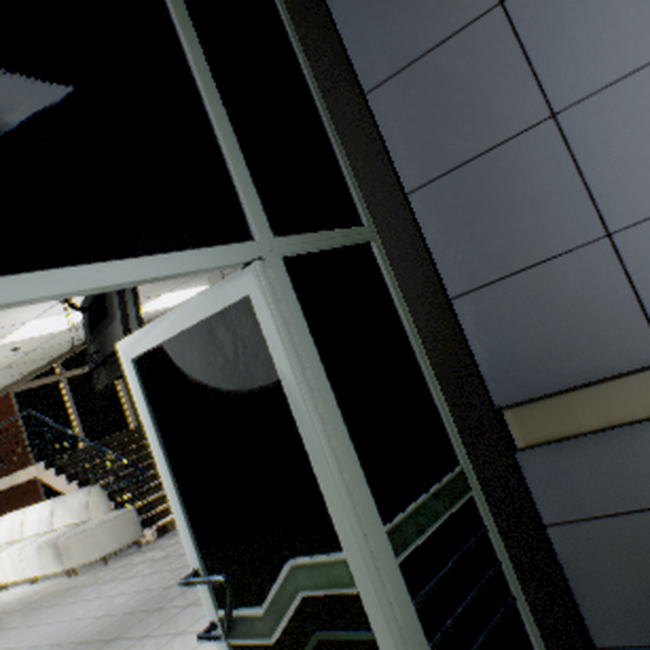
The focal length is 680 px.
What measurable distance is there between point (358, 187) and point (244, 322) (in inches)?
36.2

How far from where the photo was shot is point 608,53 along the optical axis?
7.43 feet

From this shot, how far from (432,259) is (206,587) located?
164 cm

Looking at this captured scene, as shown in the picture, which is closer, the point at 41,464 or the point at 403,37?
the point at 403,37

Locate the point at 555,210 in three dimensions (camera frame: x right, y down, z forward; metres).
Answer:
(0.88, -0.44, 2.50)

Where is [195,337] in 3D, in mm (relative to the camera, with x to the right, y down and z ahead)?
(-496, 30, 2669)

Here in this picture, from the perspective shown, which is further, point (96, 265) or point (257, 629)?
point (257, 629)

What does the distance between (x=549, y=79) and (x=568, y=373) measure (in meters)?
1.12

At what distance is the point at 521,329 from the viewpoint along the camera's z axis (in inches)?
106

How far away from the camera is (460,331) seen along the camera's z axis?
111 inches

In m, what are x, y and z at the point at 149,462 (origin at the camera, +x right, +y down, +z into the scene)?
(-3.17, 2.40, 12.84)

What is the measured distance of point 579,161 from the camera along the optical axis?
7.91ft

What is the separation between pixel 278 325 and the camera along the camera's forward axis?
91.4 inches

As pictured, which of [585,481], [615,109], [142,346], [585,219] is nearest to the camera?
[615,109]

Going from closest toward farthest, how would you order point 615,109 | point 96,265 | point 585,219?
point 96,265 → point 615,109 → point 585,219

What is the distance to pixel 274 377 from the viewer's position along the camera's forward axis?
241cm

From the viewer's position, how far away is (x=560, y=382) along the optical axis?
8.66ft

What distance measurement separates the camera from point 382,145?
9.41ft

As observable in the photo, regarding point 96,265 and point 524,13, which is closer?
point 96,265

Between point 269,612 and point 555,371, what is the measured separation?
1.41m

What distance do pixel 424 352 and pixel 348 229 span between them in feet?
2.05

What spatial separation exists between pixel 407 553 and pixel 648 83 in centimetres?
184

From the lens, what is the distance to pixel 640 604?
2.64 m
